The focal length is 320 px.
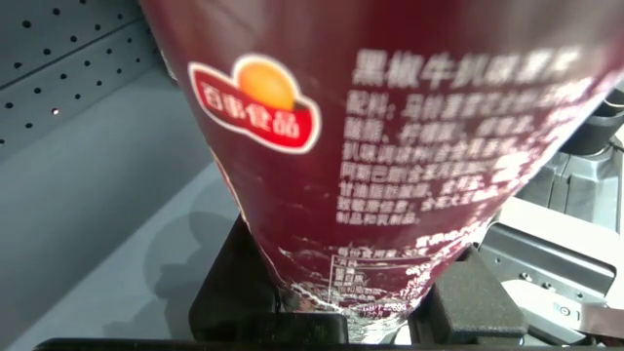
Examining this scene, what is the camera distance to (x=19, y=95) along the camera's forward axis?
271 millimetres

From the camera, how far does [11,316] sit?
20.7 cm

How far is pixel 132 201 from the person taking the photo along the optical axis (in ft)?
0.863

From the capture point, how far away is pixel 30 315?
0.682 feet

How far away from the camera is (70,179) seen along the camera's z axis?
10.62 inches

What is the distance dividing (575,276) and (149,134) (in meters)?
0.513

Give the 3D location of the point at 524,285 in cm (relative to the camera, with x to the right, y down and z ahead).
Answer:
(25.4, 12.7, 37.8)

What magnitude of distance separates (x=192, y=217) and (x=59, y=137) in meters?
0.161

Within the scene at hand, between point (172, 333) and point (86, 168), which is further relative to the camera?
point (86, 168)

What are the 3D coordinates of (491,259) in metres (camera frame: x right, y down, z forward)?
(0.236, 0.106, 0.416)

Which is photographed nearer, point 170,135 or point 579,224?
point 170,135

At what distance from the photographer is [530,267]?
40.0 centimetres

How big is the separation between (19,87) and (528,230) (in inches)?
22.43

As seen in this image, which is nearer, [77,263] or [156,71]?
[77,263]

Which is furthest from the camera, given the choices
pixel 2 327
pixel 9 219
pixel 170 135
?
pixel 170 135

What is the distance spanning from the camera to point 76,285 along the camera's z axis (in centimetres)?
22.2

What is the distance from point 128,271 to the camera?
23.0cm

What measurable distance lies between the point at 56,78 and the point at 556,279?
0.587 meters

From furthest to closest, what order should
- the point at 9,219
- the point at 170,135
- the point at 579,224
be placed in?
the point at 579,224 → the point at 170,135 → the point at 9,219

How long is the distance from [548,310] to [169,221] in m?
0.413

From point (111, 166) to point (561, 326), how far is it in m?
0.489

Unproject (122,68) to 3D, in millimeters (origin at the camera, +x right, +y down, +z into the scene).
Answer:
(-204, -119, 338)

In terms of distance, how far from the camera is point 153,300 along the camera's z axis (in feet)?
0.726
